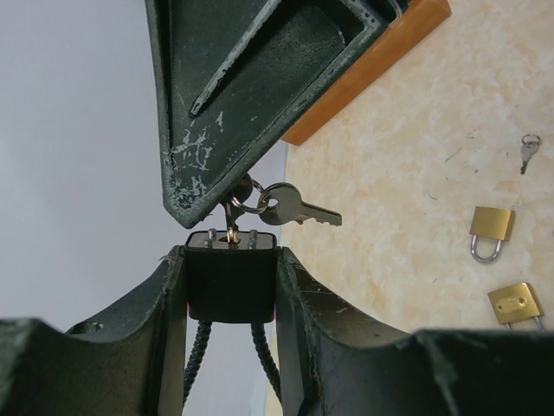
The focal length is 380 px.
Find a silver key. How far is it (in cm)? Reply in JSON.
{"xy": [290, 210], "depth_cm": 12.9}
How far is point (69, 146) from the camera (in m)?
0.644
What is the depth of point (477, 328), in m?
0.398
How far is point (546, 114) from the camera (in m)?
0.368
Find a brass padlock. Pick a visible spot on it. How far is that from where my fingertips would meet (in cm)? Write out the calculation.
Where the fingertips would meet: at (233, 256), depth ≈ 14.9 cm
Brass padlock: at (491, 218), depth ≈ 38.1 cm
Forward = object depth - fingertip depth = 38.1 - 14.9 = 23.2 cm
Right of the fingertips ≈ 26.5 cm
Down from the fingertips ≈ -0.8 cm
Straight-line distance = √(forward² + right² + down²) = √(23.2² + 26.5² + (-0.8)²) = 35.2 cm
